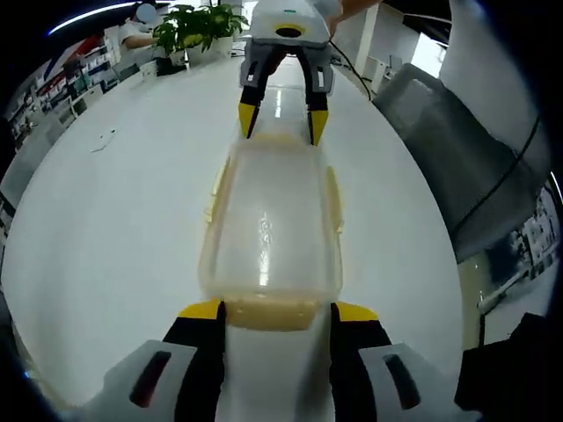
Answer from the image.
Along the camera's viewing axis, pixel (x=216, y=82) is 14.1 inches out.
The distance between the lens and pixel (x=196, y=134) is 9.0 inches.
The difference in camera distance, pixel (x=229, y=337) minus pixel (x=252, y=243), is -1.6 inches.
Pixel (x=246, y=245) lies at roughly 6.0 inches from the camera.
